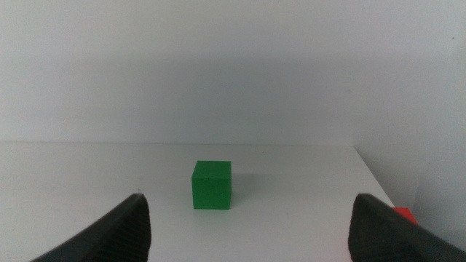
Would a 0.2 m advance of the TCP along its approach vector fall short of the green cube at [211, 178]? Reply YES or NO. YES
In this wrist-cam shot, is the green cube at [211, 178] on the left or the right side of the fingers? left
